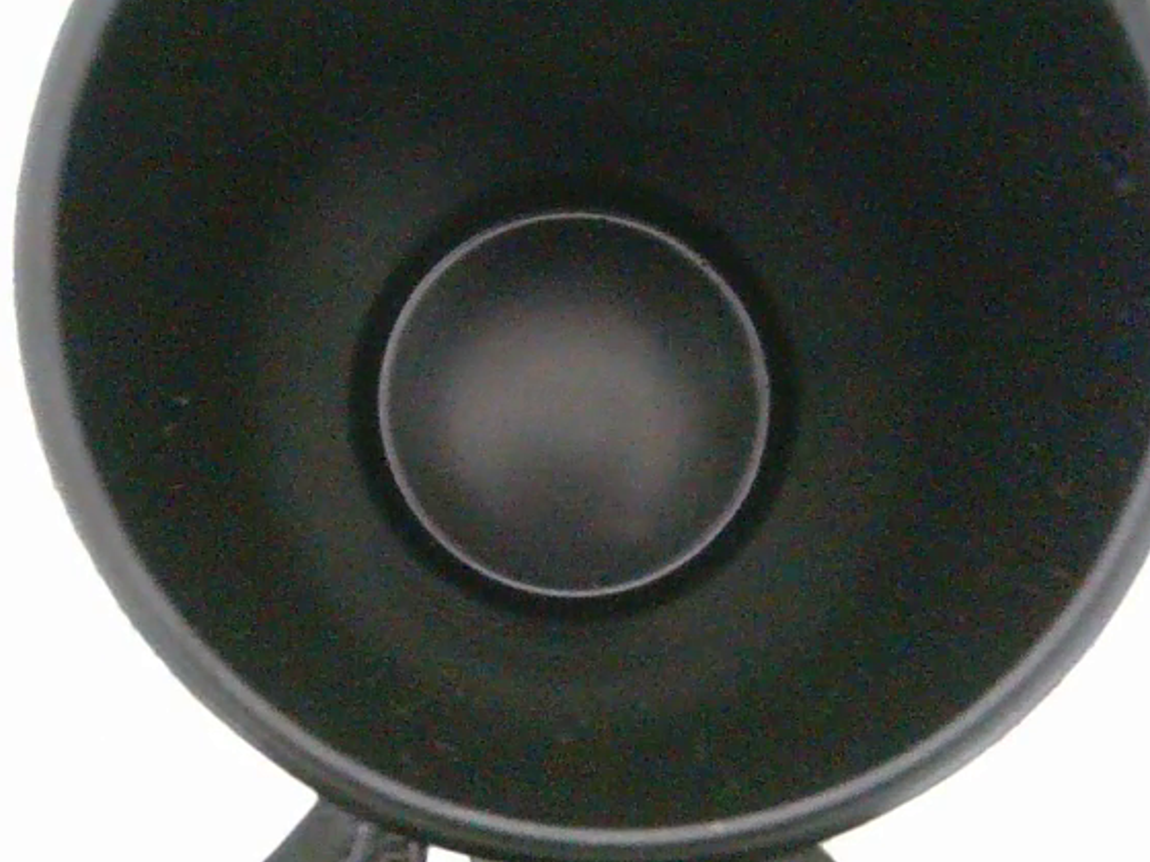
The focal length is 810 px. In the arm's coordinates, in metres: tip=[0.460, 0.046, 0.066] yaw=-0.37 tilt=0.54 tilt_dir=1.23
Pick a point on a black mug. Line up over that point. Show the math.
Black mug: at (604, 399)
Where the gripper would land: (549, 663)
Error right in the image ≈ 0.009 m
Error up in the image ≈ 0.045 m
Image right, in the arm's axes = (cos(yaw), sin(yaw)) = (cos(-0.37), sin(-0.37)) = (0.932, -0.362)
Image up, in the arm's axes = (-sin(yaw), cos(yaw)) = (0.362, 0.932)
Move = error right * image right + error up * image up = 0.009 * (0.932, -0.362) + 0.045 * (0.362, 0.932) = (0.025, 0.039) m
Goal = tip + move = (0.460, 0.046) + (0.025, 0.039) = (0.485, 0.085) m
Length of the move = sqrt(0.025^2 + 0.039^2) = 0.046 m
Lined up already (within 0.02 m)? 0.046 >= 0.02, so no
